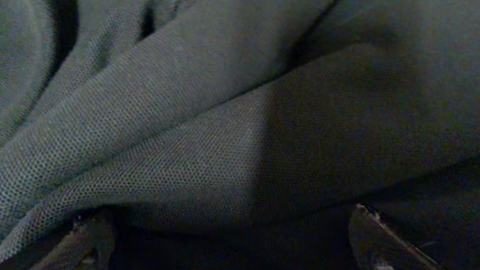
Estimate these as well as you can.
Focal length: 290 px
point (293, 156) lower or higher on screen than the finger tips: Higher.
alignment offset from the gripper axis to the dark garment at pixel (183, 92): Left by 1.5cm, up by 3.9cm.
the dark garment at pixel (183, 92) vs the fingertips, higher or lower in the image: Higher.
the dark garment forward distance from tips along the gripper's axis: 1.5cm.
